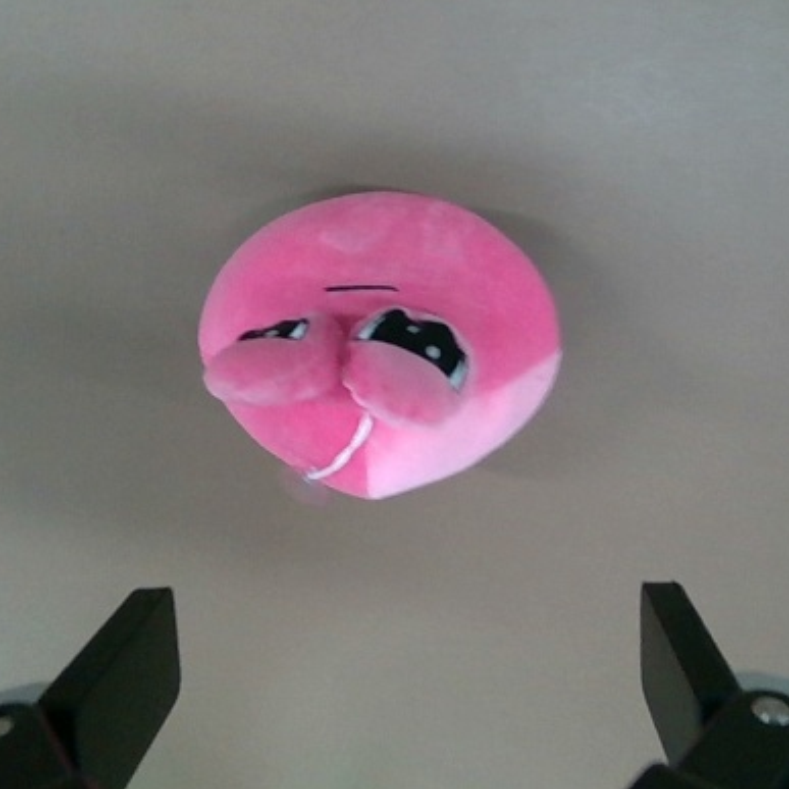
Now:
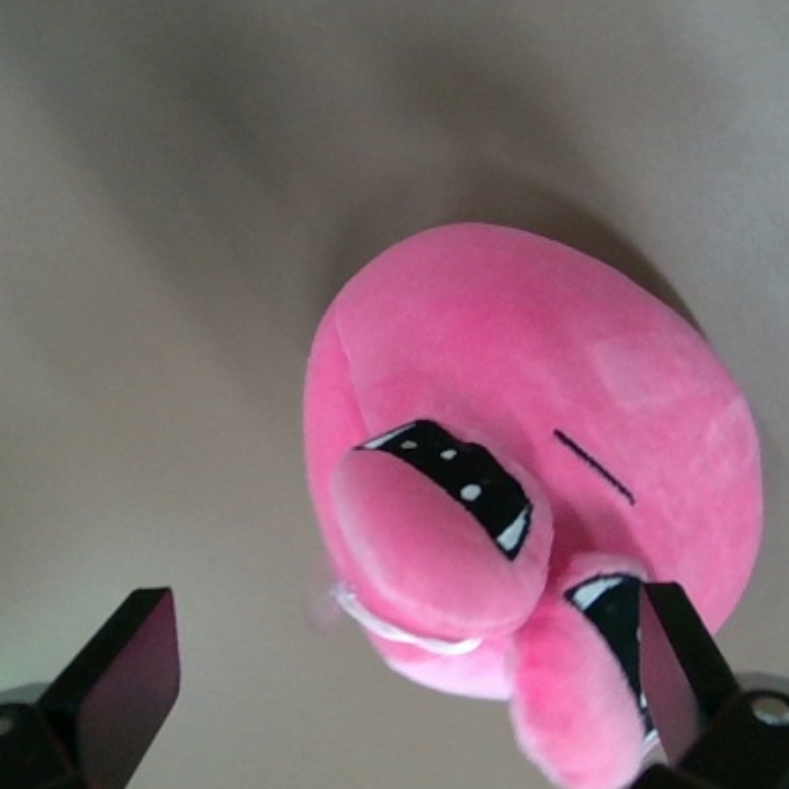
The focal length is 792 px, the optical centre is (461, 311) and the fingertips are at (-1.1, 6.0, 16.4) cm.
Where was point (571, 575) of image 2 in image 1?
[354, 330]
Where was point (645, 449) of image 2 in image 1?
[385, 261]
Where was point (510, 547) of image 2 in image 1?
[299, 336]
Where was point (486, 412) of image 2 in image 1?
[280, 306]
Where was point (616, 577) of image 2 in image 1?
[382, 316]
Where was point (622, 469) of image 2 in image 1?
[377, 279]
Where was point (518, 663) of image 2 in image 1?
[346, 380]
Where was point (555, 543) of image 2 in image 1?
[336, 323]
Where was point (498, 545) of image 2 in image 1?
[290, 338]
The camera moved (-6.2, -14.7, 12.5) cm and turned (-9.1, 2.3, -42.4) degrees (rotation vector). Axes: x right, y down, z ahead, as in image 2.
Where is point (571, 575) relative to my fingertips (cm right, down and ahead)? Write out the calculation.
Match in image 1: (354, 330)
Lens distortion: small
With the camera's turn undone = (354, 330) rotated by (9.1, -2.3, 42.4) degrees = (383, 124)
Parallax in y = 124 - 575 = -451 px
Pixels from centre = 124 - 311 = -187 px
Depth = (focal length * move down - pixels from centre * move ahead) / parallax = (792 * (-14.7) - (-187) * 12.5) / (-451) = (-11642.4 - (-2337.5)) / (-451) = -9304.9 / (-451) = 20.6 cm
Right of the camera = (x - centre x) * depth / focal length = (571 - 461) * 20.6 / 792 = 2.9 cm
Down from the camera = (y - centre y) * depth / focal length = (575 - 311) * 20.6 / 792 = 6.9 cm
Offset = (right, down, depth) - fingertips = (2.9, 6.9, 20.6) - (-1.1, 6.0, 16.4) = (4.0, 0.9, 4.2) cm
Would closing now pinch that exact spot? no
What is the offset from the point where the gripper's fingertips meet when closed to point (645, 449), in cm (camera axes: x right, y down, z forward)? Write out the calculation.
Match in image 1: (385, 261)
Lens distortion: small
With the camera's turn undone = (385, 261) rotated by (9.1, -2.3, 42.4) degrees = (454, 92)
Parallax in y = 92 - 449 = -357 px
Pixels from centre = 92 - 311 = -219 px
Depth = (focal length * move down - pixels from centre * move ahead) / parallax = (792 * (-14.7) - (-219) * 12.5) / (-357) = (-11642.4 - (-2737.5)) / (-357) = -8904.9 / (-357) = 24.9 cm
Right of the camera = (x - centre x) * depth / focal length = (645 - 461) * 24.9 / 792 = 5.8 cm
Down from the camera = (y - centre y) * depth / focal length = (449 - 311) * 24.9 / 792 = 4.3 cm
Offset = (right, down, depth) - fingertips = (5.8, 4.3, 24.9) - (-1.1, 6.0, 16.4) = (6.9, -1.7, 8.5) cm
Would closing now pinch that exact spot? no
